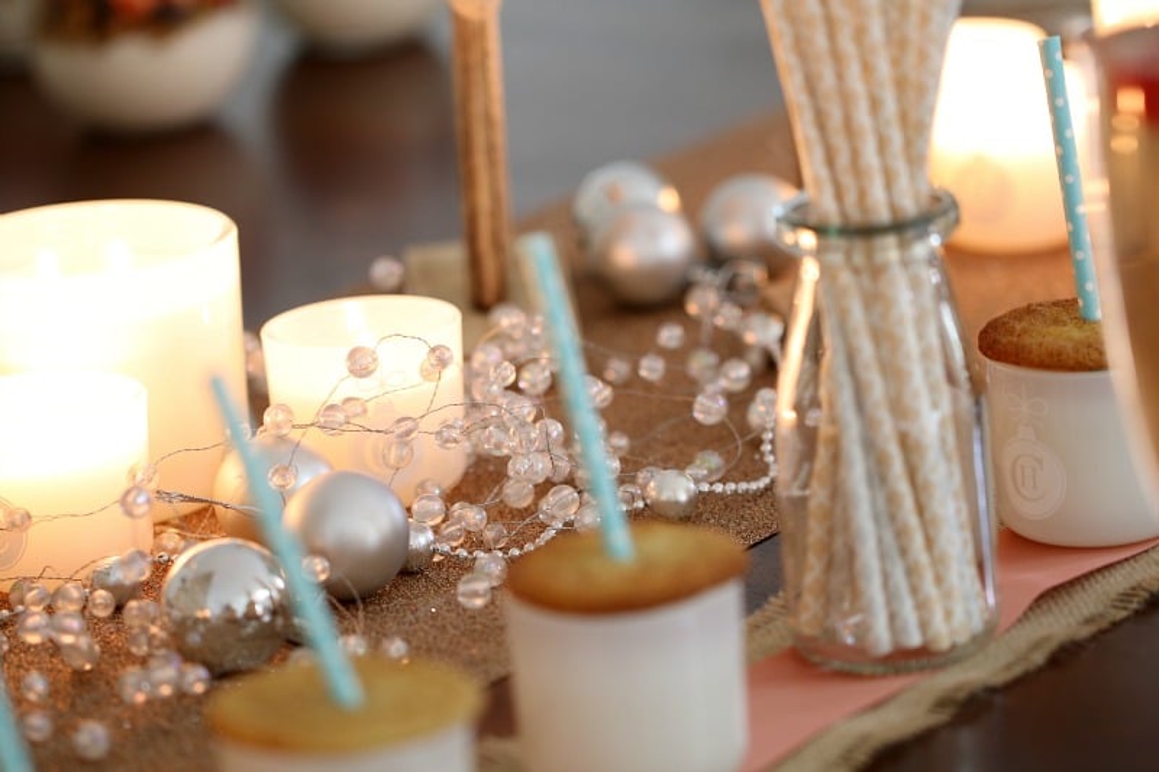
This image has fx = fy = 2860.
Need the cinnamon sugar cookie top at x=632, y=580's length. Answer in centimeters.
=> 6.2 cm
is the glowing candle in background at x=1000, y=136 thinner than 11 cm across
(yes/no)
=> yes
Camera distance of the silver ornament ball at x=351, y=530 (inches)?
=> 35.7 in
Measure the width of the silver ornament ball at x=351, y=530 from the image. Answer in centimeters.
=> 4.1 cm
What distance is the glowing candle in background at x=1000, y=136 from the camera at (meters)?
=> 1.233 m
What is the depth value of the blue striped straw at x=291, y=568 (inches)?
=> 28.7 in
